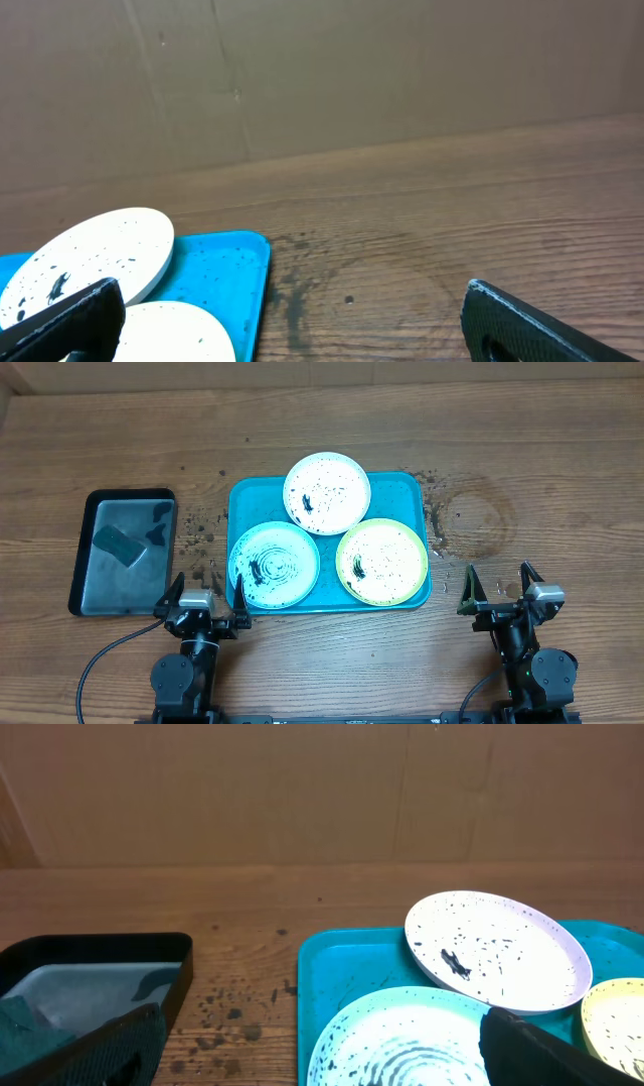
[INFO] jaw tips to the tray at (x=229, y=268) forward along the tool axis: 9 inches
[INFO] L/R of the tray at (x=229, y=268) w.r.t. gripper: Left
